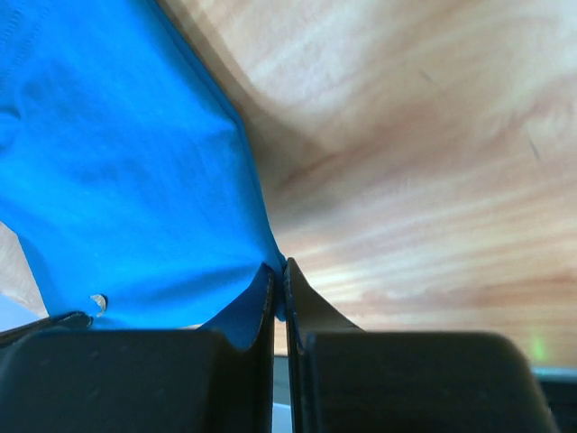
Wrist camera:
Judging from the image, how far is the point at (x=349, y=19) from the point at (x=505, y=311)?
(1) 7 cm (2) 3 cm (3) 16 cm
(3) 16 cm
Depth reading at the point at (x=459, y=122)?
(1) 3 cm (2) 21 cm (3) 6 cm (4) 11 cm
(4) 11 cm
From the point at (x=113, y=248), how far is the point at (x=537, y=13)?
(1) 35 cm (2) 59 cm (3) 98 cm (4) 21 cm
(4) 21 cm
What's the camera depth reading for the point at (x=349, y=19)?
(1) 5 cm (2) 22 cm (3) 10 cm
(3) 10 cm
